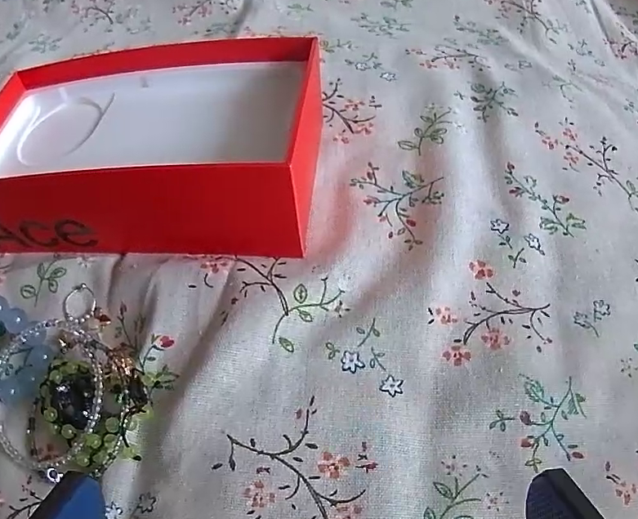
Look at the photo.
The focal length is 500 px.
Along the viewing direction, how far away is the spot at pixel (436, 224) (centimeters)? Roughly 22.9cm.
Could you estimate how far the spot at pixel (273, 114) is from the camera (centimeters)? Roughly 22.3cm.
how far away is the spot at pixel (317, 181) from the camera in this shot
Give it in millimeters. Roughly 252mm.
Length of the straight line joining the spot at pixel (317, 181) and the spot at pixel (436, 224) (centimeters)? Roughly 6.4cm.
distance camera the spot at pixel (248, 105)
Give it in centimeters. Roughly 22.9cm.
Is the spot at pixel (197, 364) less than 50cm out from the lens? Yes.
